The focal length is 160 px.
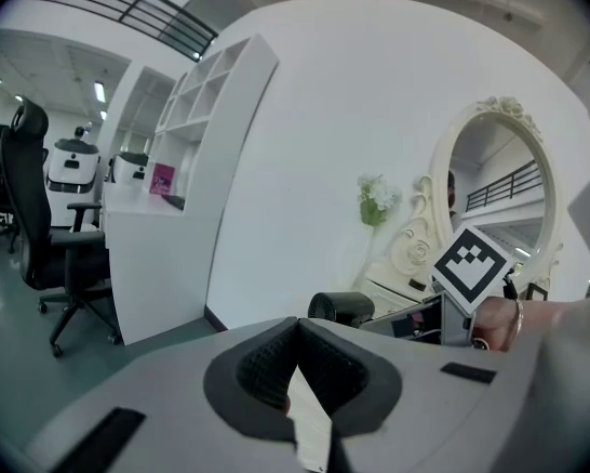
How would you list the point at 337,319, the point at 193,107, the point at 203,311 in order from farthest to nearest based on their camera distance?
1. the point at 203,311
2. the point at 193,107
3. the point at 337,319

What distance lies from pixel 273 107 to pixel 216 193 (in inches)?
22.85

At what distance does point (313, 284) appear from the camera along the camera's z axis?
24.77 inches

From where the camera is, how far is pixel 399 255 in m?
0.446

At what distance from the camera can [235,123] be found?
774mm

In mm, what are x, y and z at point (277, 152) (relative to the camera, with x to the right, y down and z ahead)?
(-87, -414, 747)

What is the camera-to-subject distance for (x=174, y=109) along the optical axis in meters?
0.892

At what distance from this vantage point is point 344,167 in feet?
1.907

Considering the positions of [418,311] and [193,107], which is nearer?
[418,311]

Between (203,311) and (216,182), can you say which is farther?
(203,311)

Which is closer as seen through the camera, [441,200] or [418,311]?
[418,311]

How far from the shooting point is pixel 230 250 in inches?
35.19

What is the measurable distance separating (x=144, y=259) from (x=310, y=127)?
984 millimetres

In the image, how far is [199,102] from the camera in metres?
0.756

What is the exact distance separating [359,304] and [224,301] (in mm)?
912

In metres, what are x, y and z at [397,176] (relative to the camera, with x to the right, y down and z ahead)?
(0.342, -0.201, 0.480)

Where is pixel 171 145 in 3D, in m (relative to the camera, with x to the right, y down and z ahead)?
(-0.971, -0.720, 1.011)

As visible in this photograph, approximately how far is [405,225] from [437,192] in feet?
0.464

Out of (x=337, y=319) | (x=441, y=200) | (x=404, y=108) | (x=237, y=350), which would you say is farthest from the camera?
(x=404, y=108)

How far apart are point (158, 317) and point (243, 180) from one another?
0.949 metres

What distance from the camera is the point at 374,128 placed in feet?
1.688

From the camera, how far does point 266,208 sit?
768 mm

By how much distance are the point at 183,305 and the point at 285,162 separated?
1042 millimetres
